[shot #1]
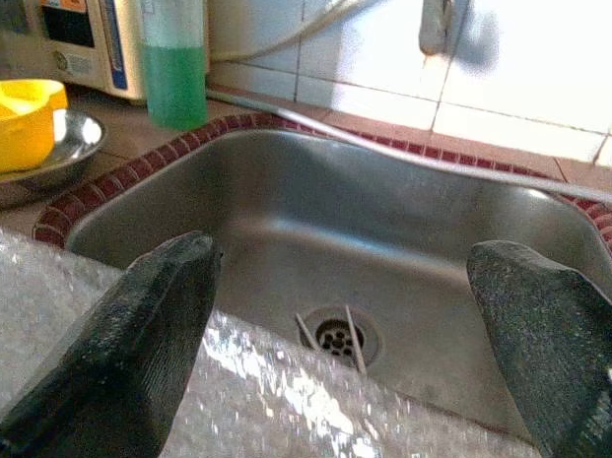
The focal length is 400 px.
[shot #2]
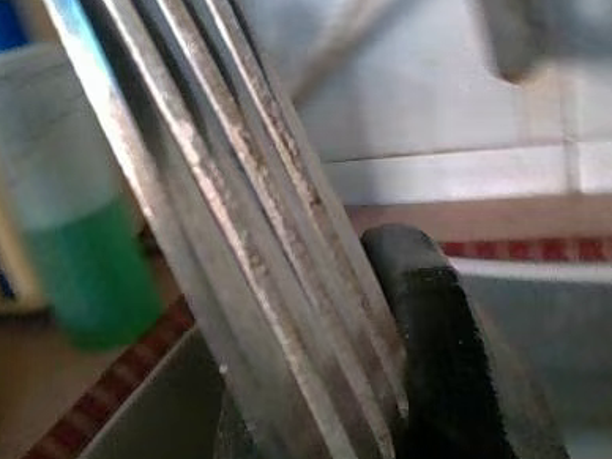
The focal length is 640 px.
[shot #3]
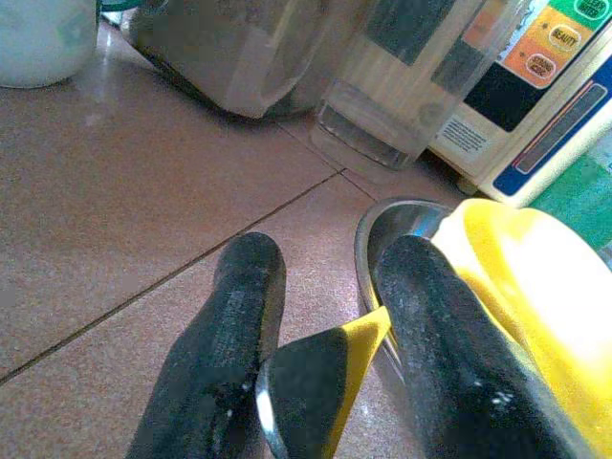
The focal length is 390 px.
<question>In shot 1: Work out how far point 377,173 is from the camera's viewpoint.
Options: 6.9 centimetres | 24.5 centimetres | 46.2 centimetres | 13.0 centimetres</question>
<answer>46.2 centimetres</answer>
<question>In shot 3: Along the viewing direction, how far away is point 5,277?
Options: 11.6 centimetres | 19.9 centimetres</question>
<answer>11.6 centimetres</answer>
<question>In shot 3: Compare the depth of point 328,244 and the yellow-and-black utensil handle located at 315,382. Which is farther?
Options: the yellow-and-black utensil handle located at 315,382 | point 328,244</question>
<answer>point 328,244</answer>
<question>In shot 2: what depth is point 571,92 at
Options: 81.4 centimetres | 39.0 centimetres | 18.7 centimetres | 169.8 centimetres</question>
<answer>39.0 centimetres</answer>
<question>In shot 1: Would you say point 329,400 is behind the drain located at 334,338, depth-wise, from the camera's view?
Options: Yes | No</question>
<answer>No</answer>
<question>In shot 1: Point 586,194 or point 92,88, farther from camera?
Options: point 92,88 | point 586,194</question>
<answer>point 92,88</answer>
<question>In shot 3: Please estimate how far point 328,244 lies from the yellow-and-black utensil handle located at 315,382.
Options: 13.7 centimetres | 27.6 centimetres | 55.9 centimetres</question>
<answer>13.7 centimetres</answer>
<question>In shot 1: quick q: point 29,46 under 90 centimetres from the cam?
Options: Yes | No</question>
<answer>Yes</answer>
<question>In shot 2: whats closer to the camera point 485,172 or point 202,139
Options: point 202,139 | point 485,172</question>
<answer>point 202,139</answer>
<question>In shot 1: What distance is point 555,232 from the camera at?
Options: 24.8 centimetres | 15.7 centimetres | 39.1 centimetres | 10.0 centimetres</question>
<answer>39.1 centimetres</answer>
